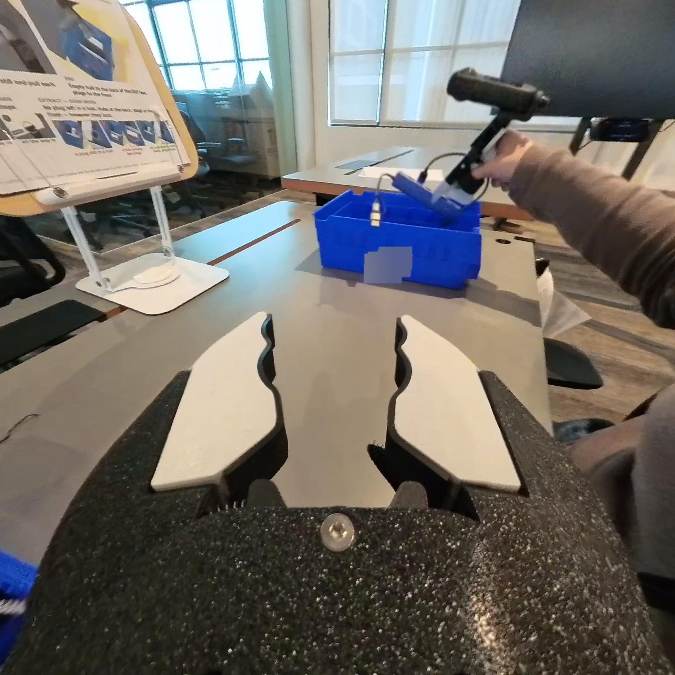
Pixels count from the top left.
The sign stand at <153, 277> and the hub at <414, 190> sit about 497 millimetres from each other.
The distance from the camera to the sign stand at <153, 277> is 503 millimetres.
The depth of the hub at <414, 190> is 519 millimetres.
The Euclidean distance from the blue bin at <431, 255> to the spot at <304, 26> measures 4535 millimetres.
